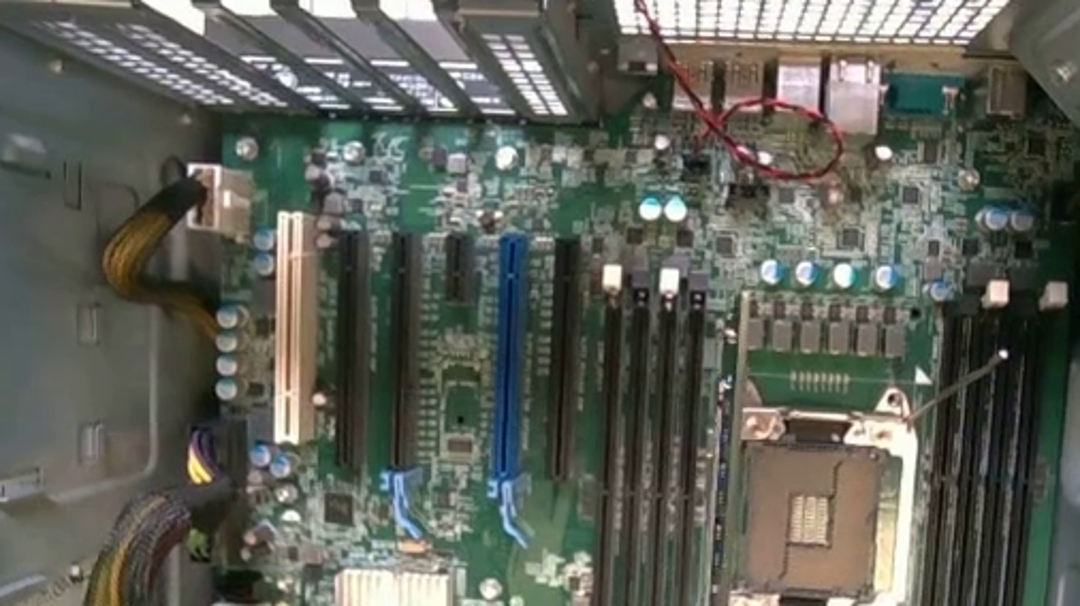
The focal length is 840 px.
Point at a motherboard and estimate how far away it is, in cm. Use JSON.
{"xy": [617, 419], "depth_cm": 31.7}
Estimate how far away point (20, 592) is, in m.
0.242
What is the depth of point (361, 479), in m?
0.329
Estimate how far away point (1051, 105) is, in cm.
30.4
